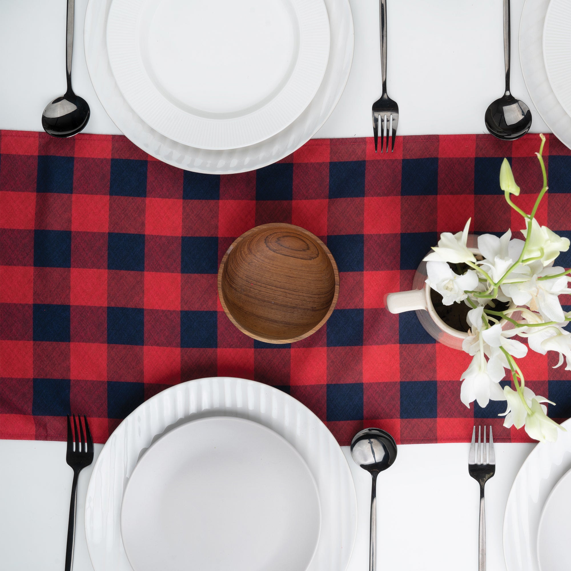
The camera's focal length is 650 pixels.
- the flower arrangement in mug near (524, 308)/the wooden bowl near (277, 282) farther from lens: the wooden bowl
- distance between the white orchid flower near (531, 418) and the flower arrangement in mug near (524, 308): 8.8 centimeters
- closer one (the spoon bowl near (65, 115), the white orchid flower near (531, 418)): the white orchid flower
- depth at pixel (122, 228): 69.9 centimeters
